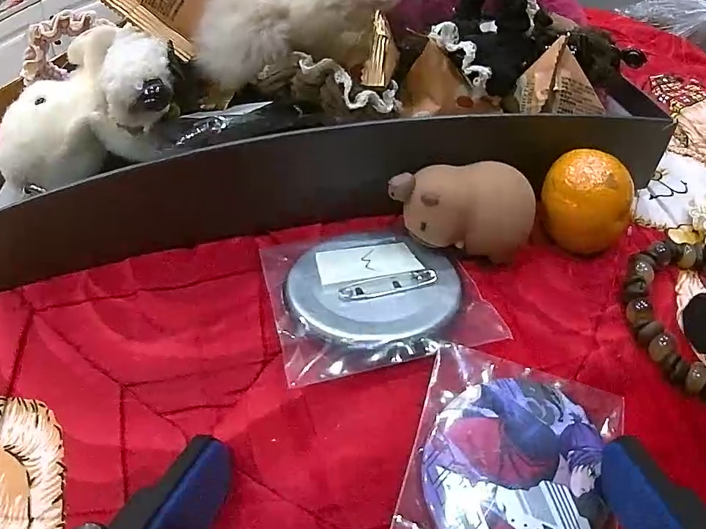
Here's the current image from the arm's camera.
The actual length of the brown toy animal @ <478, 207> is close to 4.8 centimeters.
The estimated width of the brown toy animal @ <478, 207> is 2.8 centimeters.
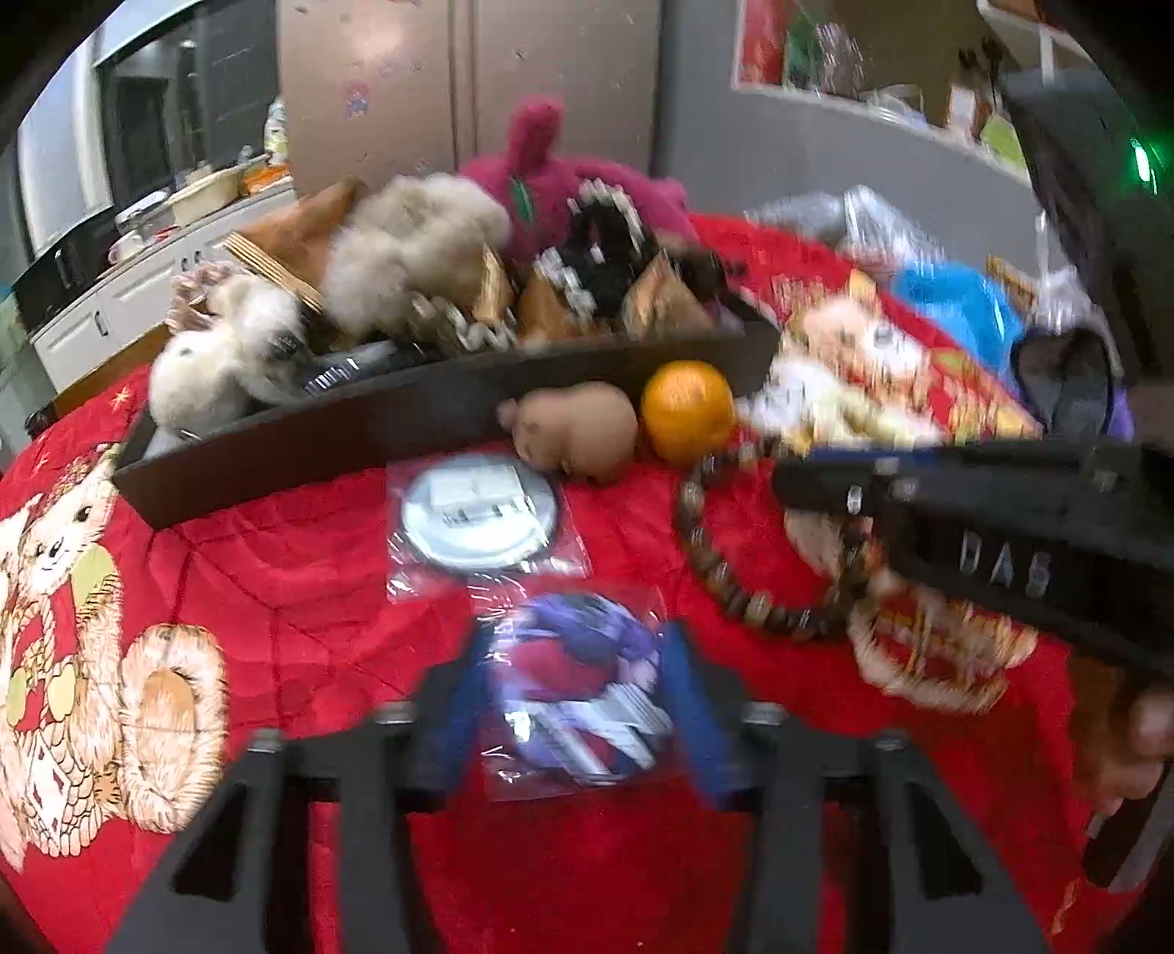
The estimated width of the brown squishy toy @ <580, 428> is 4.3 centimeters.
